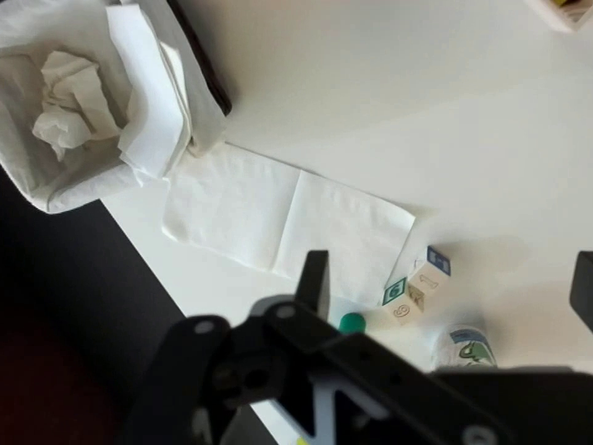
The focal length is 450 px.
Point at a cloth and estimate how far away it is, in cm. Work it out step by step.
Pixel: (254, 209)
Edge pixels: (170, 180), (396, 261)
Size in the image = sqrt((396 - 170)^2 + (261 - 180)^2) = 240 px
Actual size ≈ 24.2 cm
Distance from the camera = focal length * actual size / size in the image = 450 * 24.2 / 240 = 45.4 cm
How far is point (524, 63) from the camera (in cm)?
36.6
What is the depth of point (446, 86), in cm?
38.3
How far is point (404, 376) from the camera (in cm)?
8.5
